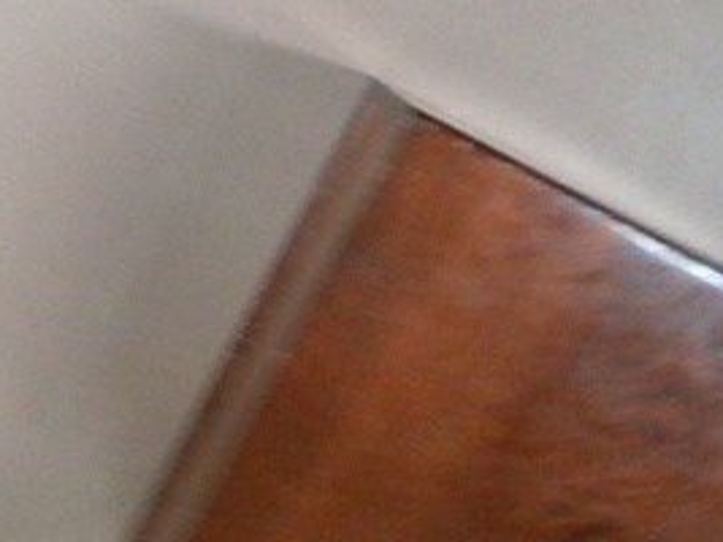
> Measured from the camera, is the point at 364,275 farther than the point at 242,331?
nope
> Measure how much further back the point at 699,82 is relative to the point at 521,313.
0.195 metres, approximately.
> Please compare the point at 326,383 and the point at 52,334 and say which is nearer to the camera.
The nearer one is the point at 326,383.
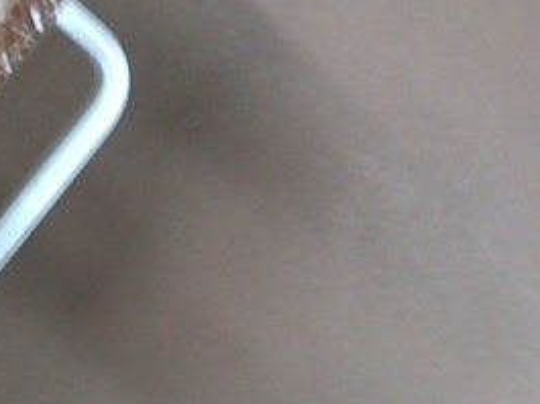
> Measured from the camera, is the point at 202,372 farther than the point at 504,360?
nope
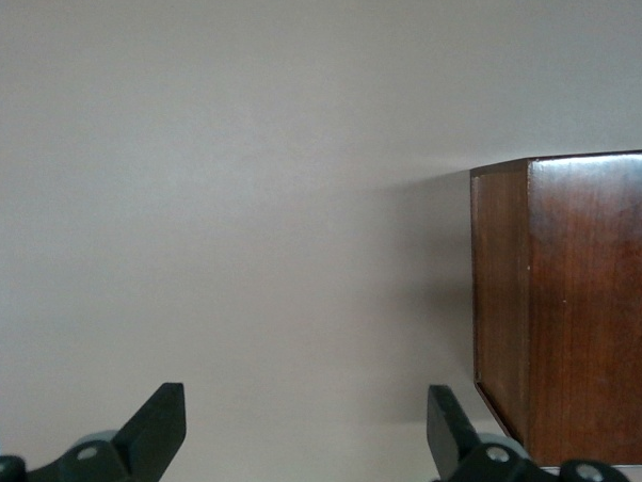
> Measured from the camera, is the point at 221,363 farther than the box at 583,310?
yep
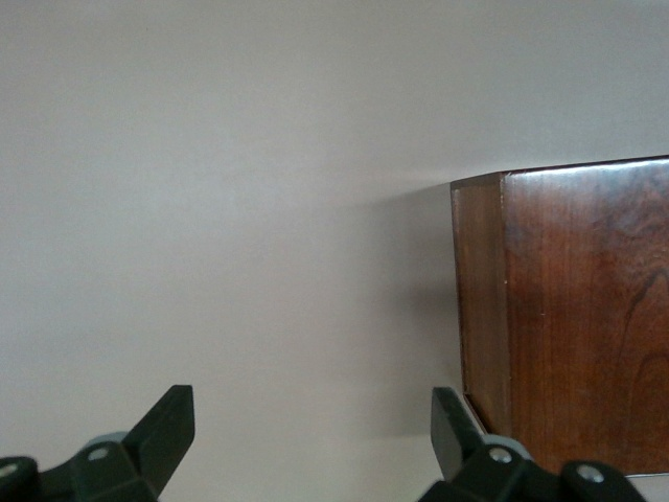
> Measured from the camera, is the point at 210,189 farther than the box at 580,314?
yep
